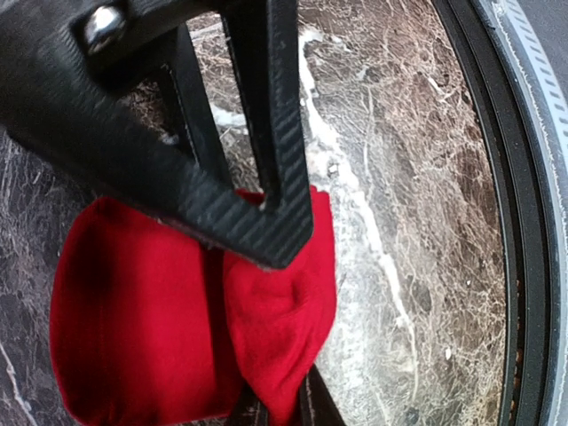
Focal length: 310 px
Operator: How far away from the viewer does the spot at pixel (311,43) sit? (Unit: inches) Round it.
Robot: about 5 inches
Operator: How far away from the viewer does the spot at pixel (305,107) sit? (Unit: inches) Round it.
Robot: about 5 inches
Operator: How far away from the viewer does the spot at pixel (328,253) sit? (Unit: inches) Round it.
Robot: about 3 inches
Operator: How far away from the viewer does the spot at pixel (366,207) sit? (Unit: inches) Round it.
Robot: about 5 inches
Operator: How far away from the viewer does the spot at pixel (331,24) sit? (Unit: inches) Round it.
Robot: about 5 inches
Operator: How far away from the viewer does the spot at pixel (419,145) sit? (Unit: inches) Round it.
Robot: about 5 inches
